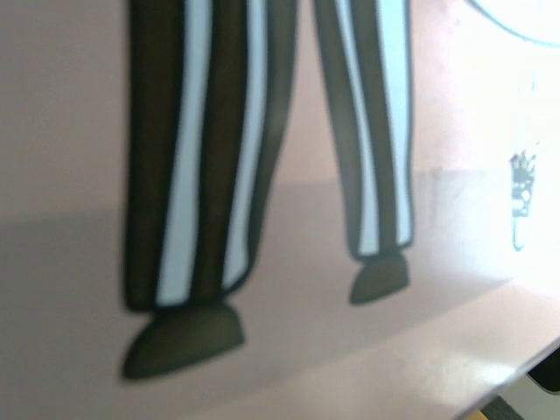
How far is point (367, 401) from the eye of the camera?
5.8cm

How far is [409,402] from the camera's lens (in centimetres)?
5.6

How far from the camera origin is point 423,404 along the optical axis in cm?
5.6

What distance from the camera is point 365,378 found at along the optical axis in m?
0.059

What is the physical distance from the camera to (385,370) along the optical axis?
0.201 feet

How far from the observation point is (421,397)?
57mm

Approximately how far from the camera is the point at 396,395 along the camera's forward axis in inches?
2.18

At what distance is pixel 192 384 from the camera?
0.047 m
